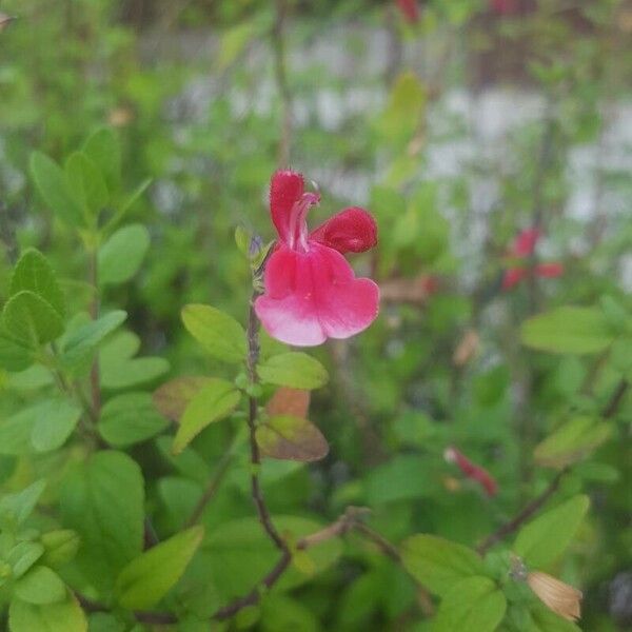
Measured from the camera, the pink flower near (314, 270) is 176 millimeters away.
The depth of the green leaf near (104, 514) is 190 millimeters.
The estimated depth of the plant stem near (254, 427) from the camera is 189 millimeters.
